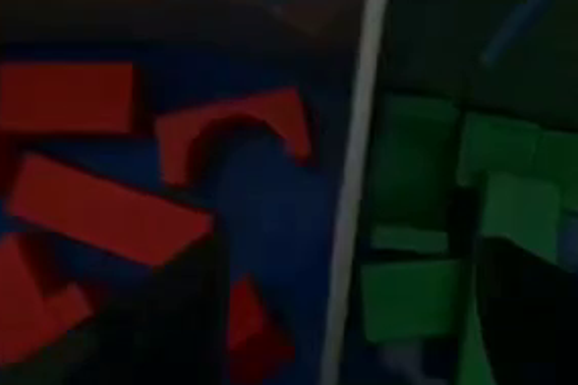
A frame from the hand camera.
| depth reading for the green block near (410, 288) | 25.1 centimeters |
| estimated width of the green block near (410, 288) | 3.5 centimeters |
